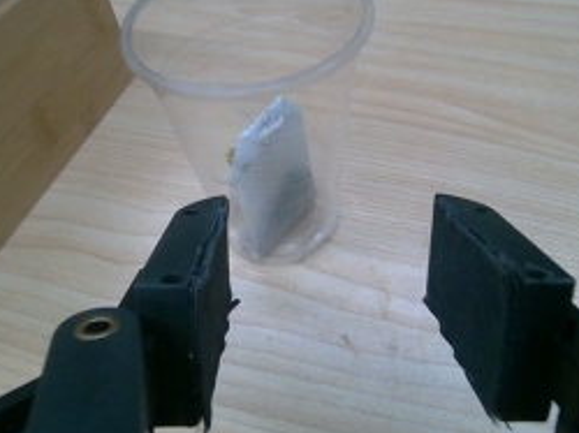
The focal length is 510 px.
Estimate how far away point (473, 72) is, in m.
0.260
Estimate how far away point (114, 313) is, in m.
0.069
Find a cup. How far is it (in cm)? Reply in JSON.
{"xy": [246, 31], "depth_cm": 17.1}
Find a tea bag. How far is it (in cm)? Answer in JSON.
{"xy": [274, 188], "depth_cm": 15.9}
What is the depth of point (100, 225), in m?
0.217
